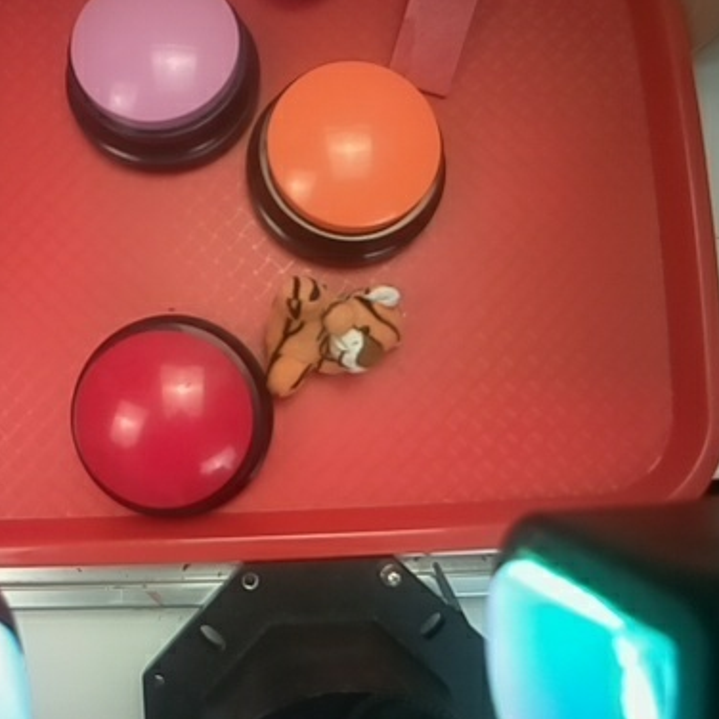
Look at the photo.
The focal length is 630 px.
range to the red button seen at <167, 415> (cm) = 24.3
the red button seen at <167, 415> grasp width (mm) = 81
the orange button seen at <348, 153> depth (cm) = 25.2
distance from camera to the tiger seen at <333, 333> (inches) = 9.8
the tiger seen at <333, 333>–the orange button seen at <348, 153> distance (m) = 0.073
